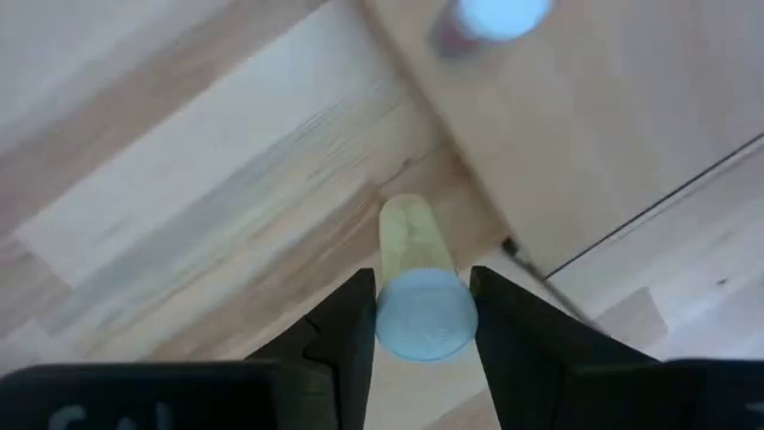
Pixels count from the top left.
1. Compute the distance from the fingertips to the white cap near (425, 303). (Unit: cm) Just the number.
1.7
